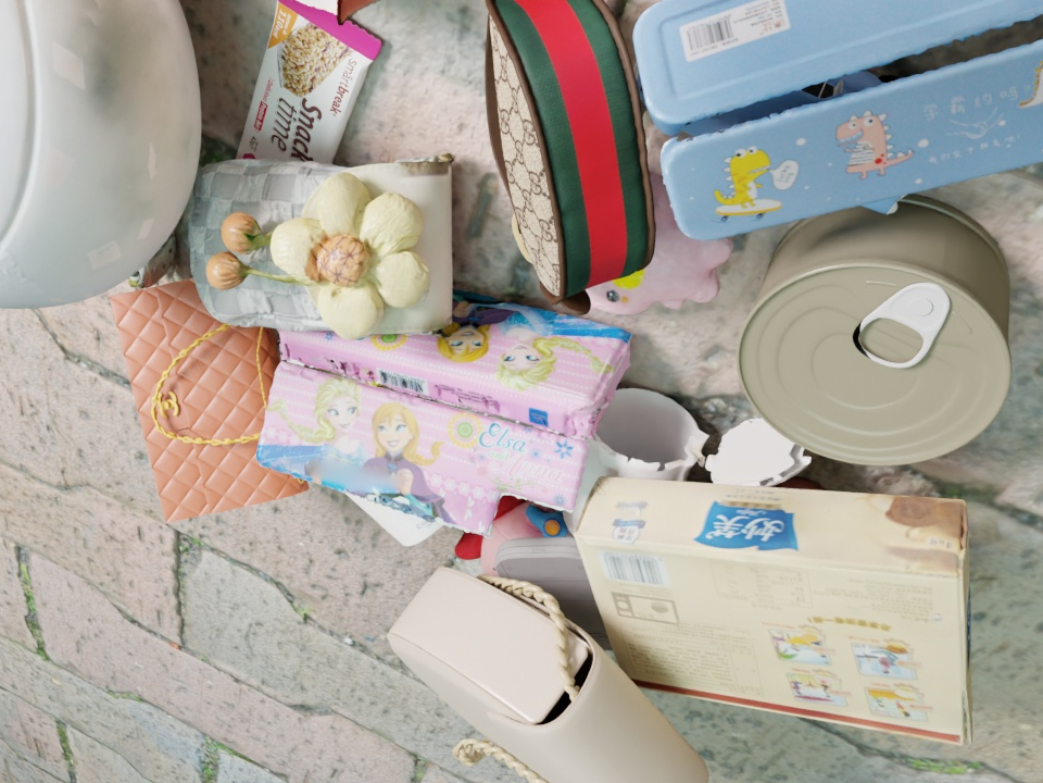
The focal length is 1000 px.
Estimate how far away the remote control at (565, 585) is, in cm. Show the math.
Edges: (494, 567), (608, 643)
Physical span across the view: about 9.8 cm
Apparent span = sqrt((608 - 494)^2 + (643 - 567)^2) = 137 px
Depth = focal length * physical span / apparent span = 1000 * 9.8 / 137 = 71.5 cm
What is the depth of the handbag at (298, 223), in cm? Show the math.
Edges: (188, 246), (451, 246)
Physical span across the view: about 16.1 cm
Apparent span = 451 - 188 = 263 px
Depth = focal length * physical span / apparent span = 1000 * 16.1 / 263 = 61.2 cm
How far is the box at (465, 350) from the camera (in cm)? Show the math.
Edges: (353, 499), (626, 361)
Physical span across the view: about 19.7 cm
Apparent span = sqrt((626 - 353)^2 + (499 - 361)^2) = 306 px
Depth = focal length * physical span / apparent span = 1000 * 19.7 / 306 = 64.4 cm
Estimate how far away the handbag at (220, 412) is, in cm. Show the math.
Edges: (183, 280), (234, 509)
Physical span across the view: about 17.5 cm
Apparent span = sqrt((234 - 183)^2 + (509 - 280)^2) = 235 px
Depth = focal length * physical span / apparent span = 1000 * 17.5 / 235 = 74.5 cm
